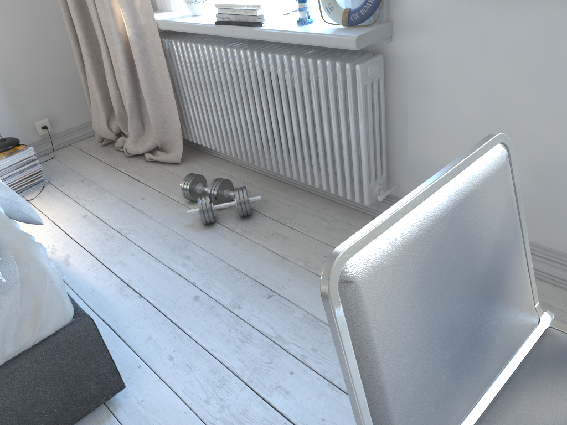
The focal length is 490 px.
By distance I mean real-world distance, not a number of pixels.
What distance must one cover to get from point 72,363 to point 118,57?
170cm

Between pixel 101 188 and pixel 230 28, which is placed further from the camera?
pixel 101 188

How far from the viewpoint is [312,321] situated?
5.13 ft

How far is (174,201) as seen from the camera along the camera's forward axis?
237 cm

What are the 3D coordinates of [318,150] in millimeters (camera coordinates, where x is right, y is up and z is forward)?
(140, 287, 1993)

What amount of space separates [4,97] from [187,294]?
200cm

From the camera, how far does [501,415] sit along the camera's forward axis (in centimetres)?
73

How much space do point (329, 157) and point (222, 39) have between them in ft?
2.60

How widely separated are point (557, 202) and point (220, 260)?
1.17 meters

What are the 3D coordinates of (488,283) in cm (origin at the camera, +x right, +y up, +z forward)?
(31, -9, 73)

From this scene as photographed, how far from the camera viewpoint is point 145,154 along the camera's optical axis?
2.79 m

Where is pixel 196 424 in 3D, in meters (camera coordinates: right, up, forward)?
(-0.23, -0.54, 1.31)

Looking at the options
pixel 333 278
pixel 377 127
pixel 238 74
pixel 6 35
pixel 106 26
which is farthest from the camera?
pixel 6 35

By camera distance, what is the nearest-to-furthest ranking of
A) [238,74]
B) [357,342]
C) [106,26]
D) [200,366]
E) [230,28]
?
1. [357,342]
2. [200,366]
3. [230,28]
4. [238,74]
5. [106,26]

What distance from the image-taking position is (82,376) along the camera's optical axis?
128 centimetres

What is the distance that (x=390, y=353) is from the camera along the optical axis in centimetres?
60

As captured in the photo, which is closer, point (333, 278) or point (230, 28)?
point (333, 278)

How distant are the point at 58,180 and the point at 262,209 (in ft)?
4.35

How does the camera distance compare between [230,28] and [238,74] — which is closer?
[230,28]

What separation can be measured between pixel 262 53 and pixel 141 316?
1.08 meters

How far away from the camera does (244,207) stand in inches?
82.1

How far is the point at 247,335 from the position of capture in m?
1.55

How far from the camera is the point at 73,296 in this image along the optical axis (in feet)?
6.07
